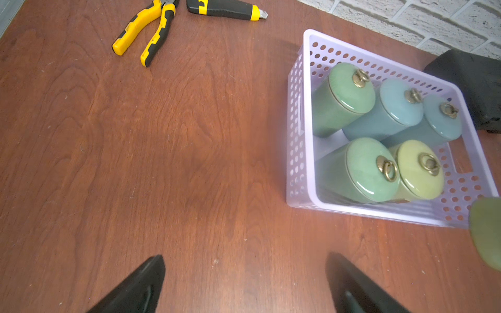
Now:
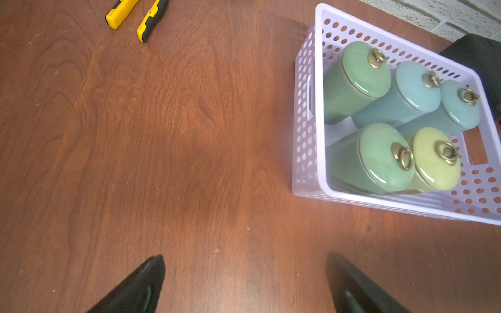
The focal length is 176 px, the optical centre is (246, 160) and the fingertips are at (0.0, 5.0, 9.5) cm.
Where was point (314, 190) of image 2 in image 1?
[306, 202]
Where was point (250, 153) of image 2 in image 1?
[246, 167]
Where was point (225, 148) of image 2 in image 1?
[222, 162]
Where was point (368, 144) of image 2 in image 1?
[354, 157]
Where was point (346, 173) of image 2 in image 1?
[336, 184]
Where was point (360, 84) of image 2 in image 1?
[346, 101]
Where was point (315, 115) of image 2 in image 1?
[305, 132]
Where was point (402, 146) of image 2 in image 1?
[386, 159]
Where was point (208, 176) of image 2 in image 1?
[206, 190]
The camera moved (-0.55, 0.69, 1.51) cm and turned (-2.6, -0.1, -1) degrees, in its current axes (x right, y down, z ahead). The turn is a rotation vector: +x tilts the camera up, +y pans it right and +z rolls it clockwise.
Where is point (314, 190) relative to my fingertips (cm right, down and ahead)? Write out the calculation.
Match in image 1: (306, 202)
Lens distortion: small
Without the rotation = (306, 202) rotated by (2.6, 0.1, 1) degrees = (305, 195)
Disparity in x = 305 − 314 = -9 px, too small to triangulate
Depth by eye ≈ 19.3 cm
Right of the camera ≈ 7.5 cm
Down from the camera ≈ 3.1 cm
From the fingertips = (right, down, depth) − fingertips = (7.5, 3.1, 19.3) − (0.0, 5.0, 9.5) = (7.5, -1.9, 9.8) cm
Between the fingers? no
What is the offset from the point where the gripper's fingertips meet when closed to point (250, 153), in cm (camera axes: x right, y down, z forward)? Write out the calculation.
Match in image 1: (246, 167)
Lens distortion: small
Without the rotation = (246, 167) rotated by (2.6, 0.1, 1) degrees = (246, 159)
Disparity in y = 159 − 153 = 6 px, too small to triangulate
Depth by eye ≈ 25.2 cm
Right of the camera = (x − centre x) × depth / focal length = (250 − 246) × 25.2 / 176 = 0.6 cm
Down from the camera = (y − centre y) × depth / focal length = (153 − 160) × 25.2 / 176 = -1.0 cm
From the fingertips = (right, down, depth) − fingertips = (0.6, -1.0, 25.2) − (0.0, 5.0, 9.5) = (0.6, -6.0, 15.7) cm
Between the fingers? no
